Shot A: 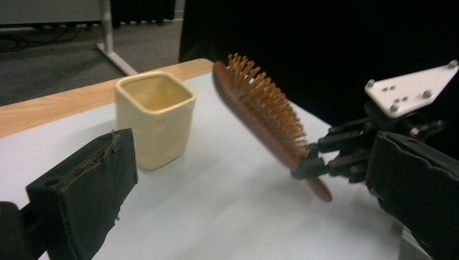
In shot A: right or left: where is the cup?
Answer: left
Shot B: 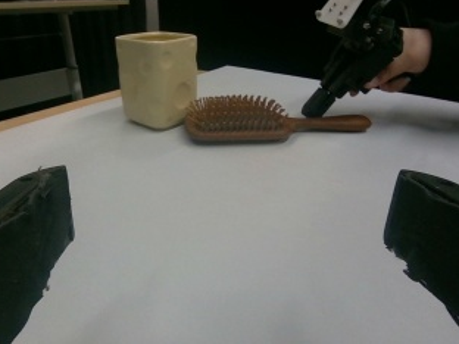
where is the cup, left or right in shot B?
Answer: left
